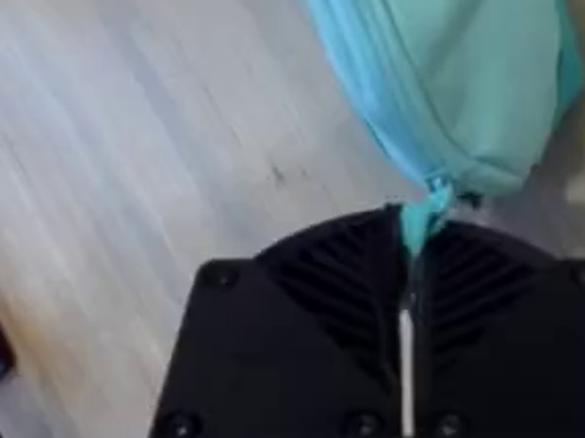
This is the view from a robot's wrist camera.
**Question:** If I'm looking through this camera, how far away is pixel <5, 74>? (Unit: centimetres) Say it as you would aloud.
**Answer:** Forty centimetres.

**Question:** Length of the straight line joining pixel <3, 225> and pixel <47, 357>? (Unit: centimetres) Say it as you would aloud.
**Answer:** Seven centimetres.

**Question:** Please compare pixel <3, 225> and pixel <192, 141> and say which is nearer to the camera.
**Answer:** Pixel <192, 141>.

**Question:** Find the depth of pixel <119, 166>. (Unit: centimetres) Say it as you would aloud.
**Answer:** Thirty-seven centimetres.

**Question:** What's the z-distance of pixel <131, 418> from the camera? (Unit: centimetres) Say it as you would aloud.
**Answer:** Thirty-nine centimetres.

